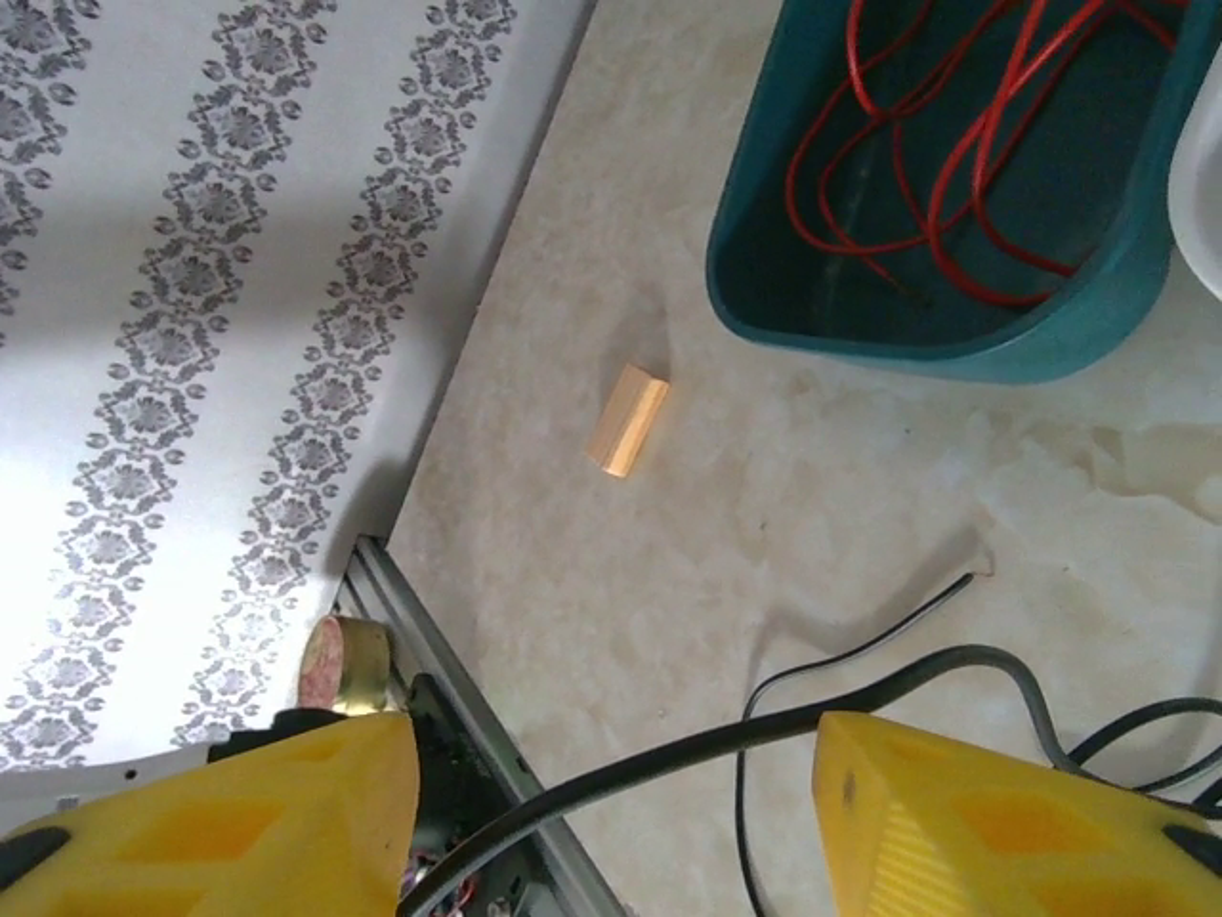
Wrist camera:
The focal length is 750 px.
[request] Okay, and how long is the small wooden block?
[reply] 2.3 inches
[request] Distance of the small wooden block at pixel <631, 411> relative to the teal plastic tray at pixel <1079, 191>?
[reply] 9.1 inches
